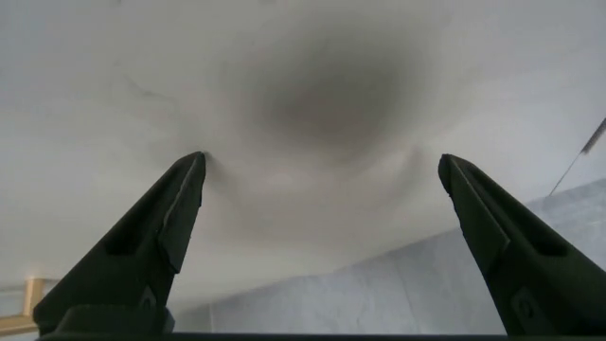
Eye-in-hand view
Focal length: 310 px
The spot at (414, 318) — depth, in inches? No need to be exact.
24 inches
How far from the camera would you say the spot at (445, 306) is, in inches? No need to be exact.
23 inches
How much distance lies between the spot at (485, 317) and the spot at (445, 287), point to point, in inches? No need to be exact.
3 inches
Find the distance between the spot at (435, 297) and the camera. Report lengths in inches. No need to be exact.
24 inches
